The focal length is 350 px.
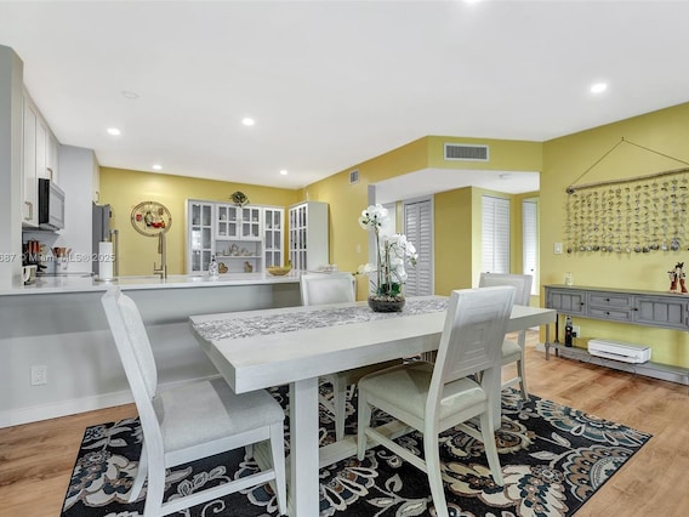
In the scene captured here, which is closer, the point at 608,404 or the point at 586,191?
the point at 608,404

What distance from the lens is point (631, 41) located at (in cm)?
214

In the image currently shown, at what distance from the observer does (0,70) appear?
219 centimetres

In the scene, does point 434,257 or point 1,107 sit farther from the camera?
point 434,257

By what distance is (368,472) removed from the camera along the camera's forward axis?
1783mm

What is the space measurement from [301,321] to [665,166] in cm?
356

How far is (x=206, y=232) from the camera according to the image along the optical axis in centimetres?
562

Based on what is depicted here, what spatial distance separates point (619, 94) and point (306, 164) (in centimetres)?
349

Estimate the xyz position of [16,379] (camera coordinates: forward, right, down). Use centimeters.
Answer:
(234, -217, 80)

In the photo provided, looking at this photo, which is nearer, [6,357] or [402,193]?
[6,357]

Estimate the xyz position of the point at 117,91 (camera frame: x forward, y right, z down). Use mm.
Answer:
(2790, -1797, -1319)

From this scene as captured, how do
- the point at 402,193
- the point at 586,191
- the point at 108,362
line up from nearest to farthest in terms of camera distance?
the point at 108,362 < the point at 586,191 < the point at 402,193

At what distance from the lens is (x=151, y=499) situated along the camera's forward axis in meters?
1.26

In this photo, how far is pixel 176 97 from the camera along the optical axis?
2891 mm

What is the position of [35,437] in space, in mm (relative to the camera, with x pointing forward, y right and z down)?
(2159, -1883, 1090)

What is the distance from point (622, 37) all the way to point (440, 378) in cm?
233

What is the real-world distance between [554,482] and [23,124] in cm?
408

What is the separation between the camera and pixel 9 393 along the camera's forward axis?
7.63 feet

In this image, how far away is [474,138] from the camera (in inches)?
152

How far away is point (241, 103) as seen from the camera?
300 centimetres

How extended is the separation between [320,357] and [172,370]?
6.90ft

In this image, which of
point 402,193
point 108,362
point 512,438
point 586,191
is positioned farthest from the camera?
point 402,193

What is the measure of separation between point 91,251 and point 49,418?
2352mm
